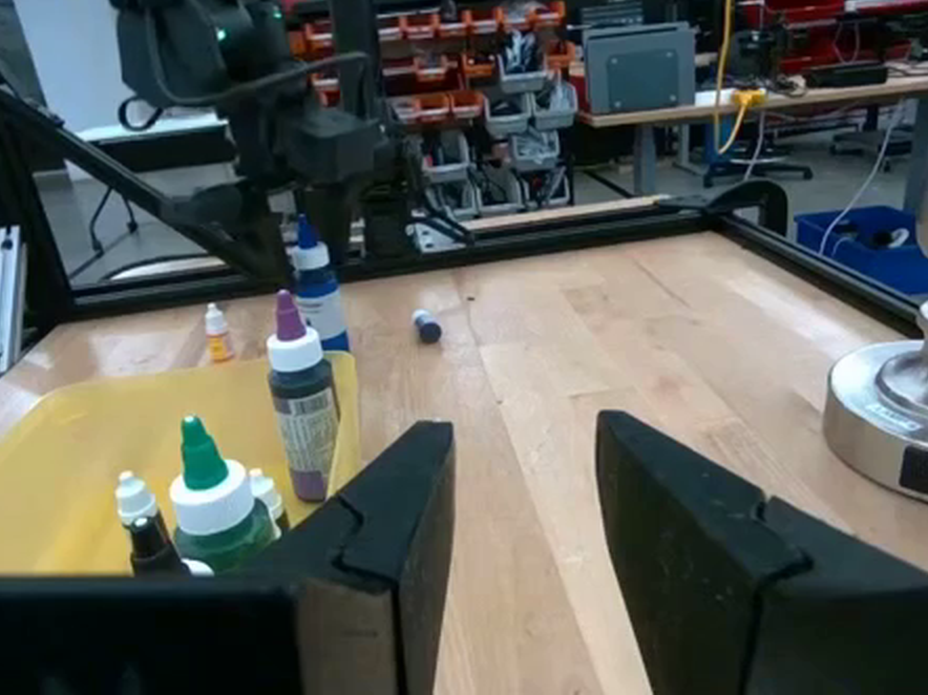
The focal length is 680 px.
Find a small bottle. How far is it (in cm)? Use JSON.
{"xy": [301, 370], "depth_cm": 35.0}
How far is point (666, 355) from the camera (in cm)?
50.2
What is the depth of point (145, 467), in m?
0.424
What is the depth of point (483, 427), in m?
0.436
